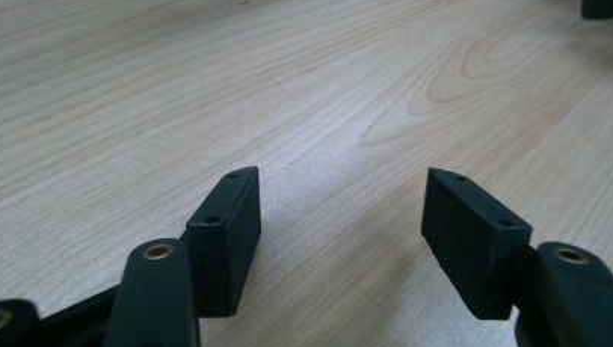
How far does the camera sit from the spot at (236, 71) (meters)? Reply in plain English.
Looks like 0.153 metres.
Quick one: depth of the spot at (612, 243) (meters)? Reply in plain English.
It's 0.130 metres away.
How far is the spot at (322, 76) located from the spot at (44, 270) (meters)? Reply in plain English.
I get 0.130 metres.
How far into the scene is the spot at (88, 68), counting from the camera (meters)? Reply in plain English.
Maybe 0.143 metres.
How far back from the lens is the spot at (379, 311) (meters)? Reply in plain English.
I'd say 0.108 metres.
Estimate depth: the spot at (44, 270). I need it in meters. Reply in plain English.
Looks like 0.102 metres.
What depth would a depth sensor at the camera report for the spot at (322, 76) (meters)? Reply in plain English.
About 0.158 metres.
